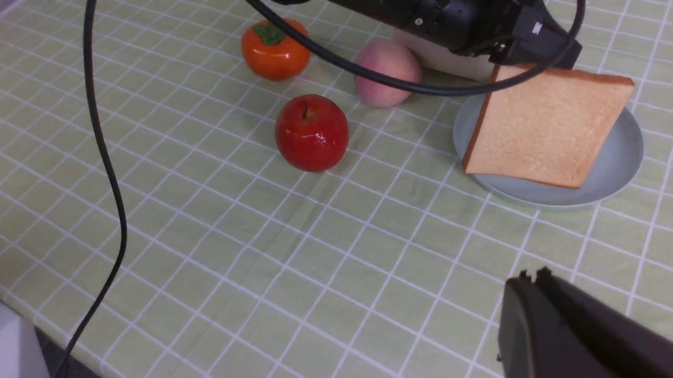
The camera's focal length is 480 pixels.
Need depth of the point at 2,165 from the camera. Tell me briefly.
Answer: Estimated at 61.7 cm.
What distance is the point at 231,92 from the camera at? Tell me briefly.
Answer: Roughly 63.8 cm from the viewpoint.
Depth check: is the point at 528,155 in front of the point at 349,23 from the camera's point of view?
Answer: Yes.
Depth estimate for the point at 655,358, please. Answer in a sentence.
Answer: I'd estimate 8.0 cm.
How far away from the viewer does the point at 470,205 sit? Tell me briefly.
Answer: Estimated at 48.6 cm.
